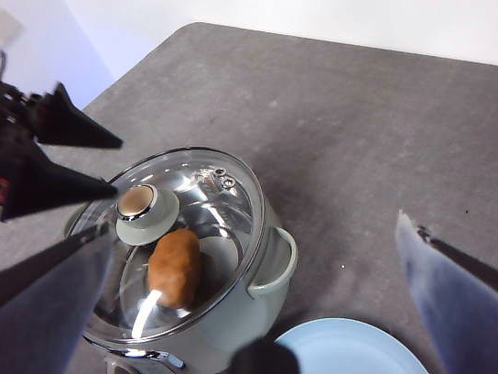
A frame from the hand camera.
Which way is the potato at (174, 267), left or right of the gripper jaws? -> left
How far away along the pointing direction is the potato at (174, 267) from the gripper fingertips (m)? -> 0.264
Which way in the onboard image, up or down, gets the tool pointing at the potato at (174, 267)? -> down
